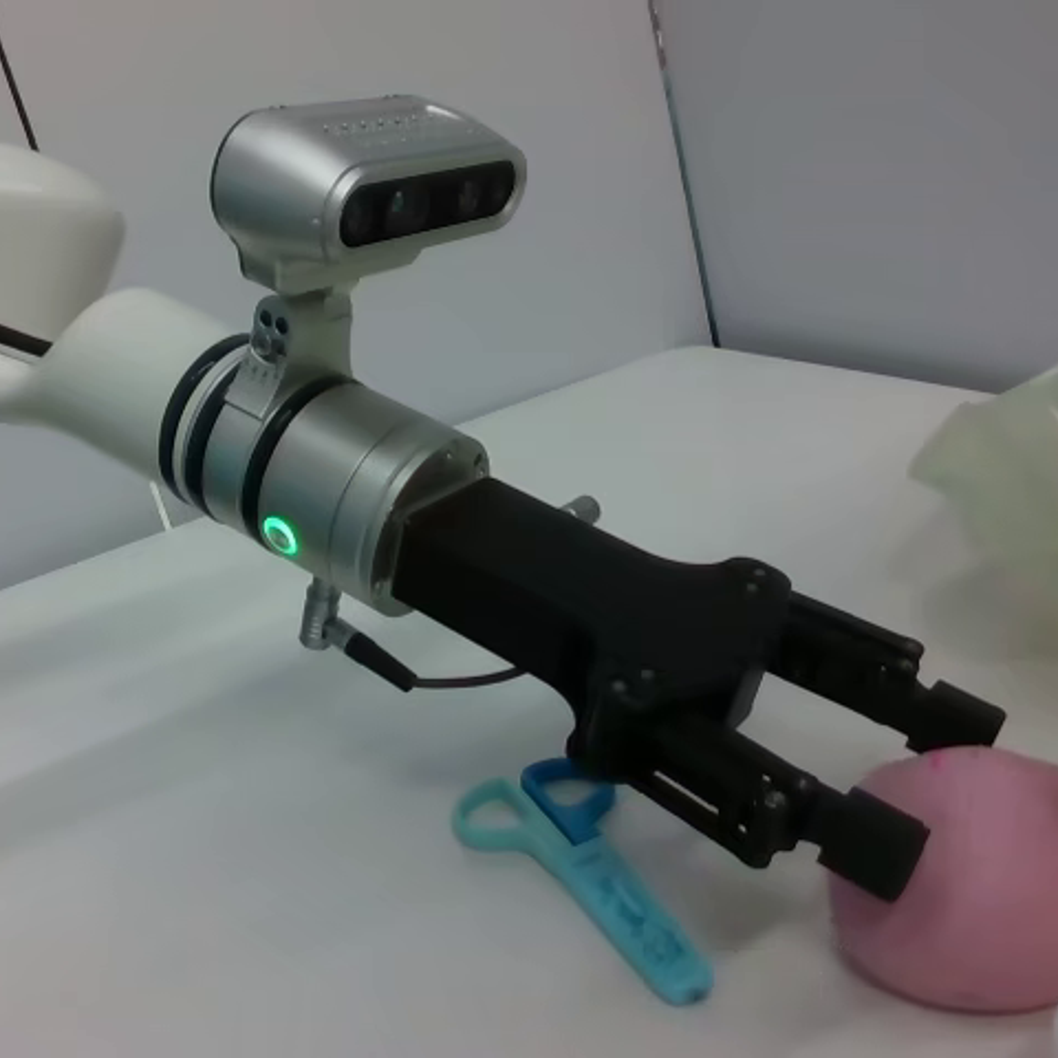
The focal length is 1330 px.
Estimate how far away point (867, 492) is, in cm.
59.9
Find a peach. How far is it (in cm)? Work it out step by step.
Position in the image: (975, 904)
Edge pixels: (946, 750), (946, 1010)
Size in the image = 1010 - 750 = 260 px
Real size ≈ 5.7 cm
Depth = focal length * real size / size in the image = 1330 * 5.7 / 260 = 29.2 cm
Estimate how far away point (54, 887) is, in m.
0.47
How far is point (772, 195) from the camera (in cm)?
81.9
